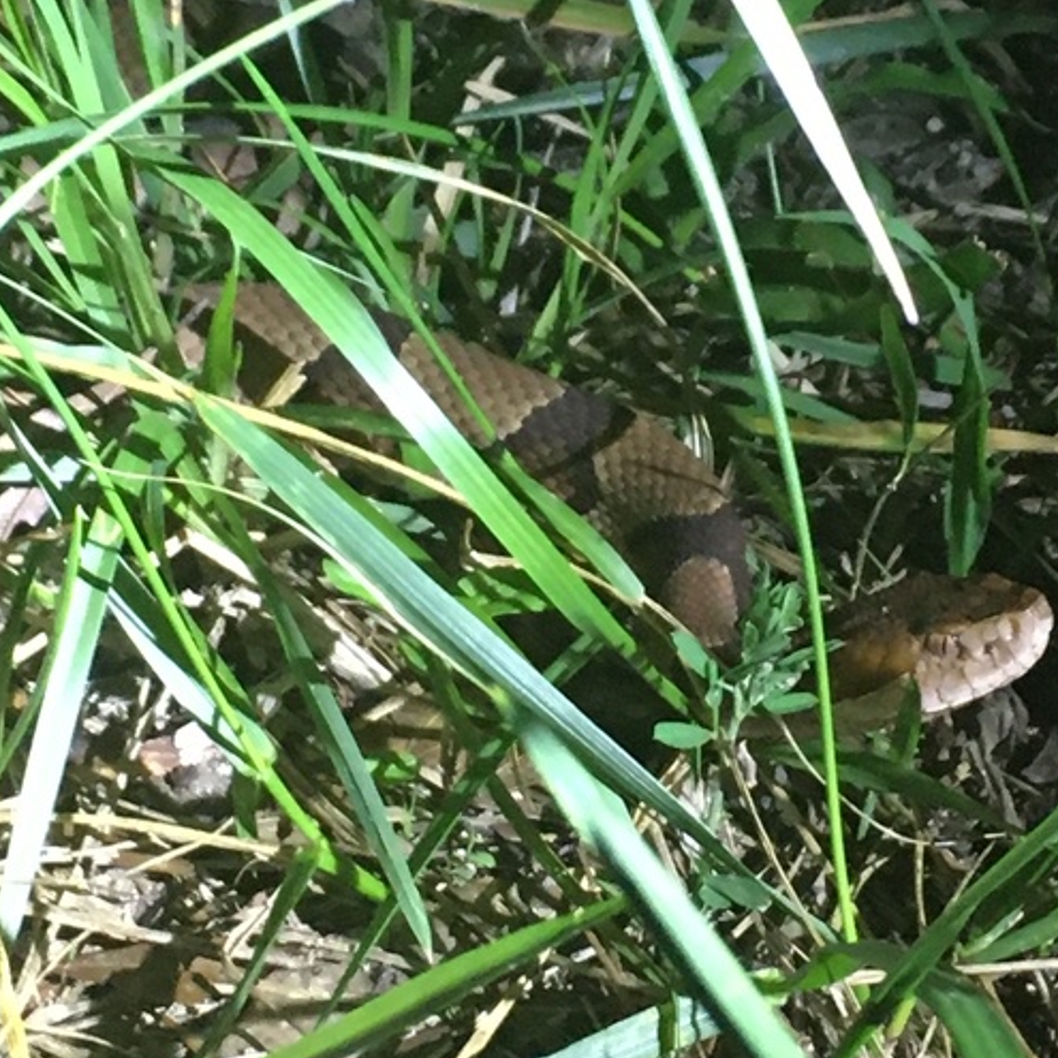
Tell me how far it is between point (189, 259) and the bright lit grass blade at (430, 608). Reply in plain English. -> They're about 18.4 centimeters apart.
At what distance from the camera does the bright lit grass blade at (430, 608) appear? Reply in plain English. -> 37.9 centimeters, roughly.
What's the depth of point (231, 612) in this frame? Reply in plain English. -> I'd estimate 51.5 centimeters.
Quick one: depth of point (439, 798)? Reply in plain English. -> Roughly 49.1 centimeters.
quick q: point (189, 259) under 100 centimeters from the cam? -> yes
